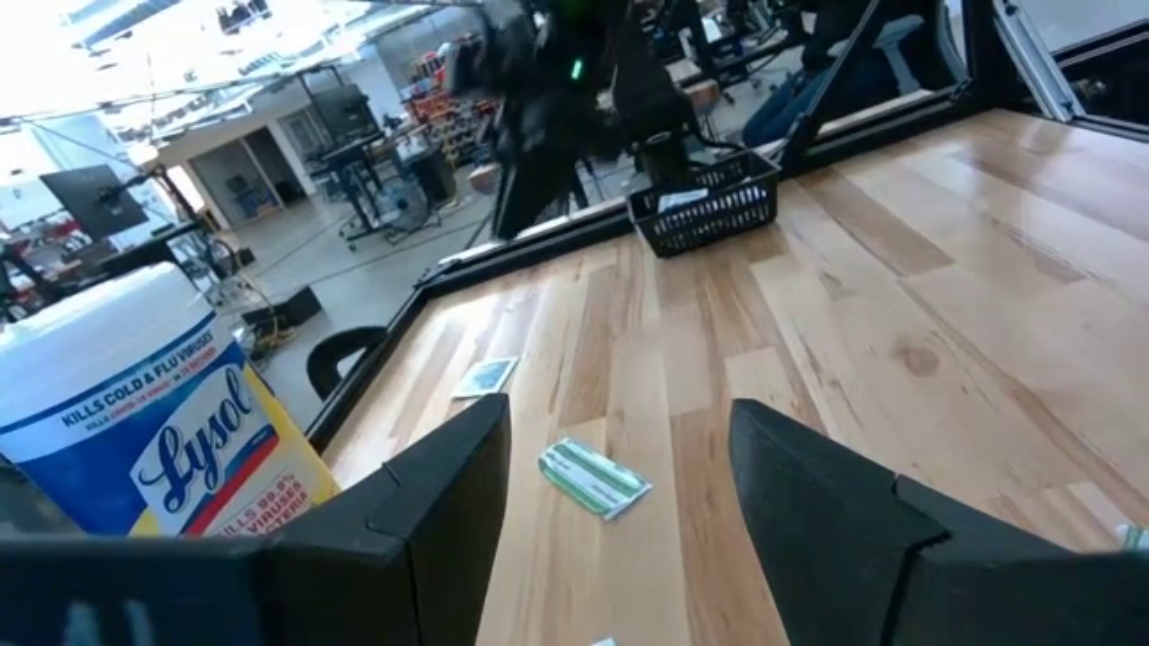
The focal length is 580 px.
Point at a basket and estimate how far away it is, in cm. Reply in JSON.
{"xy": [736, 209], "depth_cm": 63.2}
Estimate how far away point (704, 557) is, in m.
0.288
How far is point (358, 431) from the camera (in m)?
0.566
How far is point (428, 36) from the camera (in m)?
4.672
